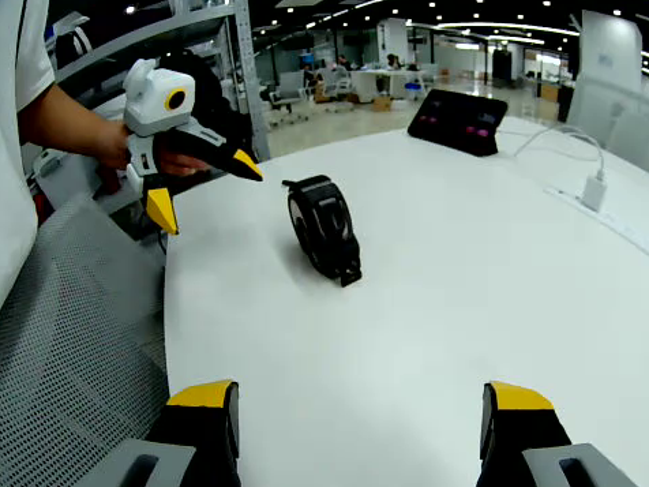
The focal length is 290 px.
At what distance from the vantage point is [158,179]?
241mm

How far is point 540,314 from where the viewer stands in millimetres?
191

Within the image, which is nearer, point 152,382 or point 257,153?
point 152,382

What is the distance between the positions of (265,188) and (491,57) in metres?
5.884

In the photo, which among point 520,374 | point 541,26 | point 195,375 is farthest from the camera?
point 541,26

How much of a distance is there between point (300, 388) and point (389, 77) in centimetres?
512.1

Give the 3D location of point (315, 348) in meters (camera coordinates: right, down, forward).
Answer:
(-0.008, 0.083, 0.219)

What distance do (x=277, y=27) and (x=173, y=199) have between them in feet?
18.752

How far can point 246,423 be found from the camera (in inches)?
6.66

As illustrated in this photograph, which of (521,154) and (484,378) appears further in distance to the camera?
(521,154)

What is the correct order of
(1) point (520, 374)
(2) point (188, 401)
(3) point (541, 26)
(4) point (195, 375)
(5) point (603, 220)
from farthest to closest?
(3) point (541, 26) → (5) point (603, 220) → (4) point (195, 375) → (1) point (520, 374) → (2) point (188, 401)

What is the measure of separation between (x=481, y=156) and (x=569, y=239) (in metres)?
0.295

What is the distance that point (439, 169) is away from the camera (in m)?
0.463

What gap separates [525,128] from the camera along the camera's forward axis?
2.166ft

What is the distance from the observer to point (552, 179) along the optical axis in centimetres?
38.7

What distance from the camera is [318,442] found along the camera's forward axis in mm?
152

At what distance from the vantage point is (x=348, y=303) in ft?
0.841

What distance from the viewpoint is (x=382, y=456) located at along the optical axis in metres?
0.138

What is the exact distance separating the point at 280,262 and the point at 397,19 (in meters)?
5.995

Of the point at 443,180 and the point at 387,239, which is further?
the point at 443,180

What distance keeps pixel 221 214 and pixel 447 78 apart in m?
5.534

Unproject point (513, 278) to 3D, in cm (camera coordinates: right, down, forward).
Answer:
(18.0, 3.5, 23.3)

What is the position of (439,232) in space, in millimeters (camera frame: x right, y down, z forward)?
(133, -13, 316)
